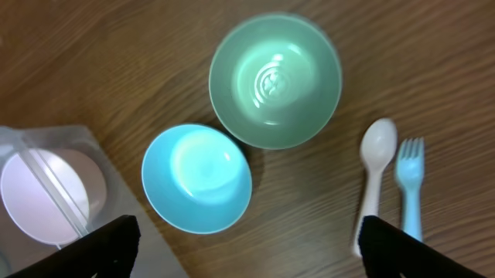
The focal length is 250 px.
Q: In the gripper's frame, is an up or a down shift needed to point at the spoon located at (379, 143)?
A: In the tool frame, pointing straight at the spoon located at (379, 143) requires the gripper to move down.
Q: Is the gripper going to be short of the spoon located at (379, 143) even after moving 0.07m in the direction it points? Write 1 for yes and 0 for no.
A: 1
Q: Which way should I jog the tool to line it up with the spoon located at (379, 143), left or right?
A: In this image, the spoon located at (379, 143) sits on the gripper's right.
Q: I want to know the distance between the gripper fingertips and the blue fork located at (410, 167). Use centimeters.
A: From the end effector fingertips to the blue fork located at (410, 167) it is 24cm.
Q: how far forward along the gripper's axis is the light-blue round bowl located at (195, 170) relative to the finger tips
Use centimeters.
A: Along where the gripper points, the separation between its tips and the light-blue round bowl located at (195, 170) is 19cm.
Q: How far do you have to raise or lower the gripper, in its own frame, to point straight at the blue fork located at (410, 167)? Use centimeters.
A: For the arm to point straight at the blue fork located at (410, 167), its up/down shift in gripper coordinates is 6cm down.
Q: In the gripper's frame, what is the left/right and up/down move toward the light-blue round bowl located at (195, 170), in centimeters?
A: The sideways and vertical offset from the gripper's axis to the light-blue round bowl located at (195, 170) is 6cm to the left and 9cm down.
